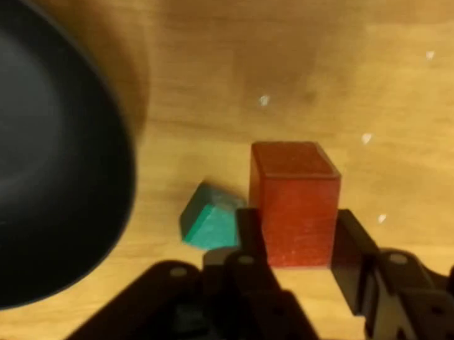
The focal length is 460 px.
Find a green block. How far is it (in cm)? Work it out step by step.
Position in the image: (207, 222)
Opposite edges: (203, 249), (222, 190)
Span in pixels = √((222 - 203)² + (249 - 190)²) = 62 px
Physical span ≈ 3.8 cm
Distance = focal length × physical span / span in pixels = 460 × 3.8 / 62 = 28.2 cm
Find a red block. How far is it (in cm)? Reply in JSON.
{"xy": [295, 177], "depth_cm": 15.5}
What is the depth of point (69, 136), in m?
0.25
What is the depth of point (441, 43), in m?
0.26
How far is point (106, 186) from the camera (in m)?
0.23
